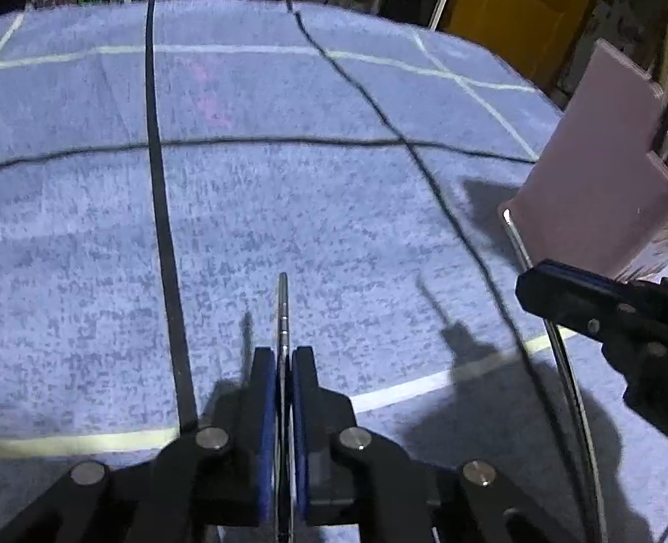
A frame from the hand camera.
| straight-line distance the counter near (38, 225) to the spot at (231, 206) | 9.7 cm. |
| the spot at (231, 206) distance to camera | 19.3 cm. |
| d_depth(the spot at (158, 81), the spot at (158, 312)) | 9.7 cm. |
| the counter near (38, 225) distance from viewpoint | 15.0 cm. |
